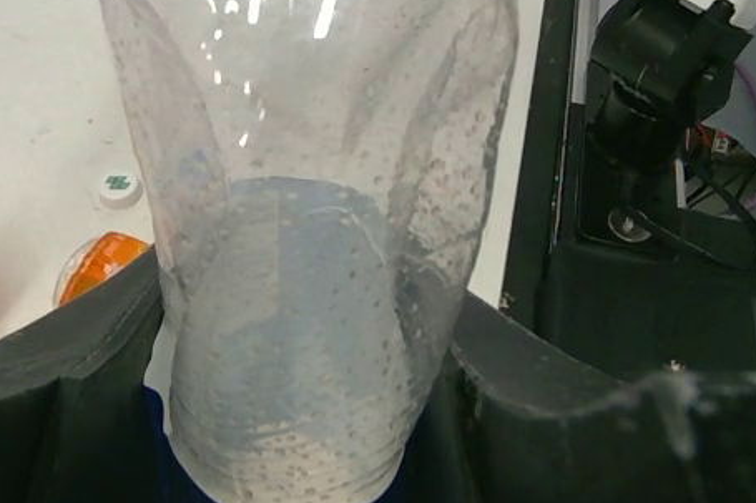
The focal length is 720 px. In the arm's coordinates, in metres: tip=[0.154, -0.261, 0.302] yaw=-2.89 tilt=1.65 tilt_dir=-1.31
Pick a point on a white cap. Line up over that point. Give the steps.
White cap: at (117, 185)
Where the gripper would land: below the image
Gap right in the image ~ -0.143 m
Gap up in the image ~ 0.256 m
Image right, in the arm's axes = (cos(yaw), sin(yaw)) = (cos(-2.89), sin(-2.89)) = (-0.969, -0.249)
Image up, in the arm's axes = (-sin(yaw), cos(yaw)) = (0.249, -0.969)
Move = gap right * image right + gap up * image up = -0.143 * (-0.969, -0.249) + 0.256 * (0.249, -0.969) = (0.202, -0.212) m
New position = tip + move = (0.154, -0.261) + (0.202, -0.212) = (0.356, -0.473) m
Length of the move = sqrt(0.202**2 + (-0.212)**2) = 0.293 m
Lined up to begin with (within 0.02 m)? 0.293 >= 0.02, so no
